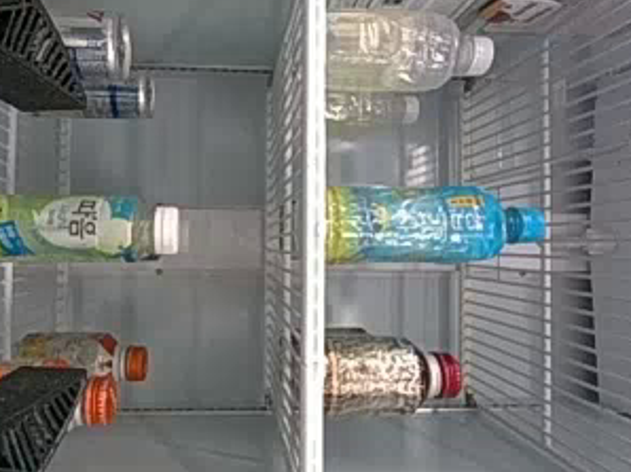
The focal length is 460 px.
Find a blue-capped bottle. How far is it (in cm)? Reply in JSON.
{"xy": [443, 225], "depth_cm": 36.1}
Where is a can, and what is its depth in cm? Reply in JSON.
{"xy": [121, 100], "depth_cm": 48.0}
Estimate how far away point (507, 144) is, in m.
0.586
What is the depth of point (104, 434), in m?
0.542
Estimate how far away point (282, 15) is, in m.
0.484
